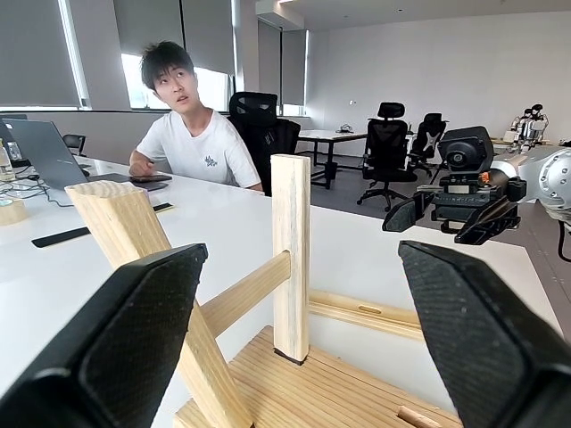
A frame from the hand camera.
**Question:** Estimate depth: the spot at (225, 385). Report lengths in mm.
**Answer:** approx. 193 mm

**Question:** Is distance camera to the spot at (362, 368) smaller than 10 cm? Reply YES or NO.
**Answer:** NO

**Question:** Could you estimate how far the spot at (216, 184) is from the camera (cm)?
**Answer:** approx. 106 cm

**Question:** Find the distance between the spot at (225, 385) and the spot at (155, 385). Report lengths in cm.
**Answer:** approx. 15 cm

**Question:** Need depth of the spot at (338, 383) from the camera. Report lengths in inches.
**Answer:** approx. 11 in

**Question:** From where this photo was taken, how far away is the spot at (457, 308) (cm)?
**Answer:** approx. 6 cm

